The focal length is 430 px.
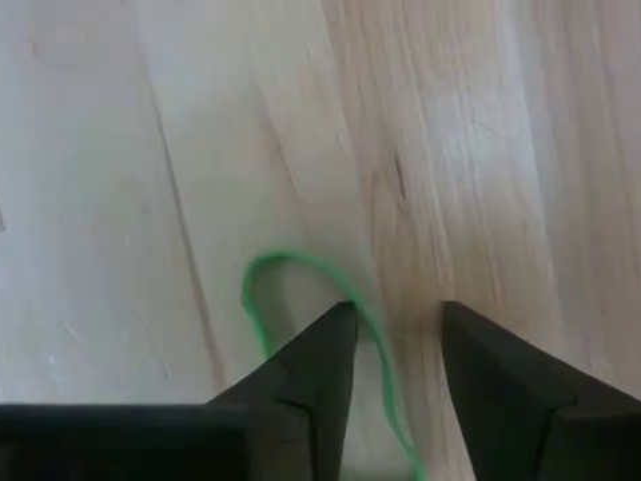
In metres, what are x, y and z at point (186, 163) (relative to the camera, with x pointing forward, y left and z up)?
(0.089, 0.027, 0.015)

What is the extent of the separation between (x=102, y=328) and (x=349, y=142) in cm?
6.5

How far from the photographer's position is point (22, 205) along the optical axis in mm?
92

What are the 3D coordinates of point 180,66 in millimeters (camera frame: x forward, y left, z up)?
(87, 27, 34)

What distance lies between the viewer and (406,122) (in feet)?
0.281

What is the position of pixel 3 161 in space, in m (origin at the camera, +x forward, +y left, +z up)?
(0.091, 0.063, 0.016)

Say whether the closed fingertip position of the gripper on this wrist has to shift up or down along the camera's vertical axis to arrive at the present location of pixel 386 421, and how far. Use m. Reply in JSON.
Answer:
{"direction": "down", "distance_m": 0.021}

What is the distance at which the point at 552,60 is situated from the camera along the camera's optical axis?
0.082m

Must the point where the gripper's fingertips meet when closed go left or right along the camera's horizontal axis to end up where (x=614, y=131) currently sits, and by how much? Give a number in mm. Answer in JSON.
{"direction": "right", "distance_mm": 40}

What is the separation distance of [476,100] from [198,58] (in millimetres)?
55

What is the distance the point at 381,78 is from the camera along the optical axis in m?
0.085

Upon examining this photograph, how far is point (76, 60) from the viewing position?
0.288ft

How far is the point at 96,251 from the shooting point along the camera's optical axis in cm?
9.3

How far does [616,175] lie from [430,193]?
39 mm

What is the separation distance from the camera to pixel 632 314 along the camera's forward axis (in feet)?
0.291

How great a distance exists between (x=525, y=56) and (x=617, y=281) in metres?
0.051

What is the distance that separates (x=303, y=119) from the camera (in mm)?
87

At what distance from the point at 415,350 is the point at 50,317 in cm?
7.8

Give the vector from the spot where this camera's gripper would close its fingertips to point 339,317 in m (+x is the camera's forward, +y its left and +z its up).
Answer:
(-0.018, 0.016, 0.003)

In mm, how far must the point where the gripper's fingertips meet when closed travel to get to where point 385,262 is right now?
24

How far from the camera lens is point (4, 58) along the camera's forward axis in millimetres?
88

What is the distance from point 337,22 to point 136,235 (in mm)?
59
